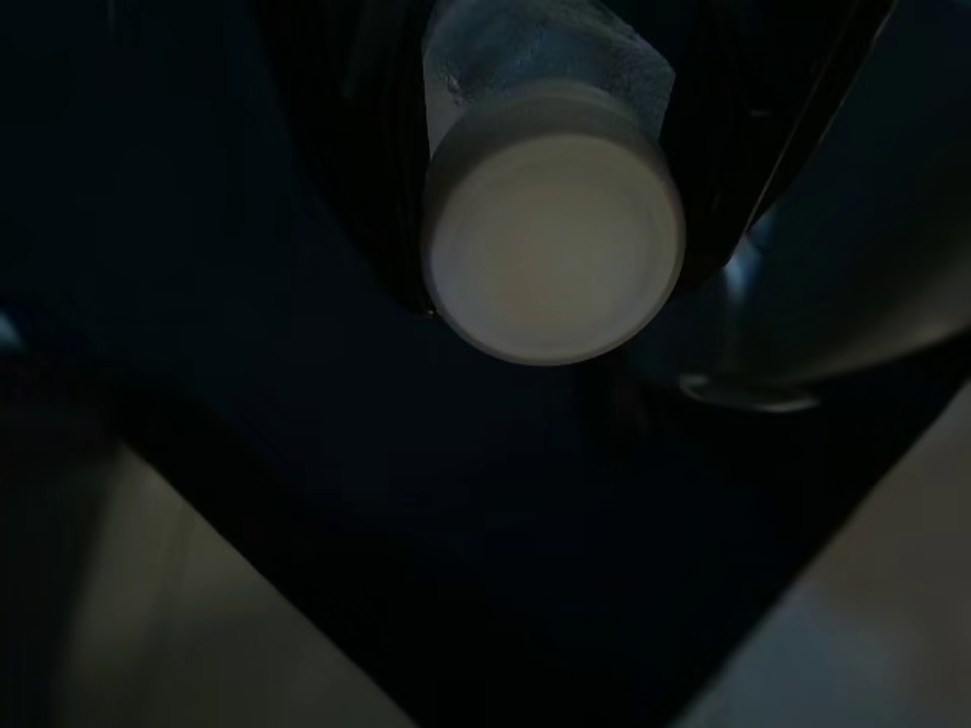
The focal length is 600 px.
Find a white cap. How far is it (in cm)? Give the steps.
Position in the image: (554, 243)
Edge pixels: (425, 223), (681, 223)
Apparent size = 681 - 425 = 256 px
Physical size: about 3.4 cm
Distance = focal length * physical size / apparent size = 600 * 3.4 / 256 = 8.0 cm
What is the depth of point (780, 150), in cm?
7.3
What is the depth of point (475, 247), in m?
0.080
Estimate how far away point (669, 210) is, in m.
0.078
